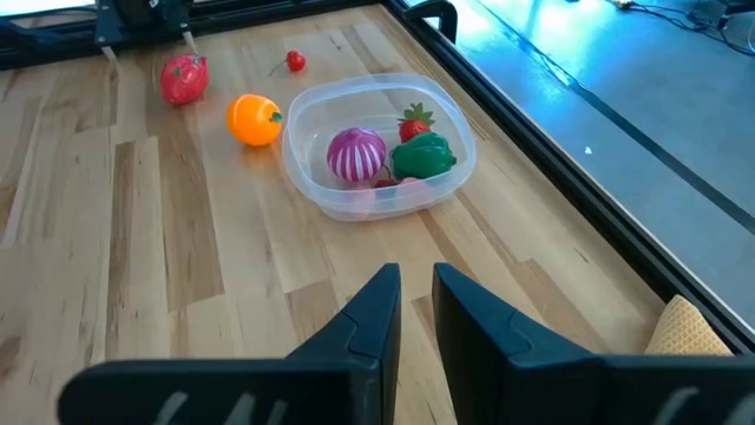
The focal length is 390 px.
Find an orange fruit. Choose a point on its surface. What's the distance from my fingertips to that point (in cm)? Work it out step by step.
Where the fingertips would meet: pixel (424, 281), depth ≈ 10.9 cm
Orange fruit: pixel (255, 117), depth ≈ 38.7 cm
Forward = object depth - fingertip depth = 38.7 - 10.9 = 27.8 cm
Right of the fingertips ≈ -14.3 cm
Down from the fingertips ≈ -11.8 cm
Straight-line distance = √(forward² + right² + down²) = √(27.8² + (-14.3)² + (-11.8)²) = 33.4 cm
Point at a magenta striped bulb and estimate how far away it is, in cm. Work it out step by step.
Pixel: (358, 145)
Opposite edges: (344, 179), (369, 129)
Span in pixels = √((369 - 344)² + (179 - 129)²) = 56 px
Real span ≈ 5.3 cm
Depth = focal length × real span / span in pixels = 390 × 5.3 / 56 = 36.9 cm
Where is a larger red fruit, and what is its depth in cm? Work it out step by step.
Pixel: (184, 77)
Opposite edges: (184, 54), (184, 103)
Span in pixels = 103 - 54 = 49 px
Real span ≈ 5.7 cm
Depth = focal length × real span / span in pixels = 390 × 5.7 / 49 = 45.4 cm
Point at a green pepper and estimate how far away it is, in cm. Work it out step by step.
Pixel: (422, 157)
Opposite edges: (392, 172), (447, 145)
Span in pixels = √((447 - 392)² + (172 - 145)²) = 61 px
Real span ≈ 5.6 cm
Depth = focal length × real span / span in pixels = 390 × 5.6 / 61 = 35.8 cm
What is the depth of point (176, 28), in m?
0.54
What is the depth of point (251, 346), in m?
0.28
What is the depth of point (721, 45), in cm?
232.5
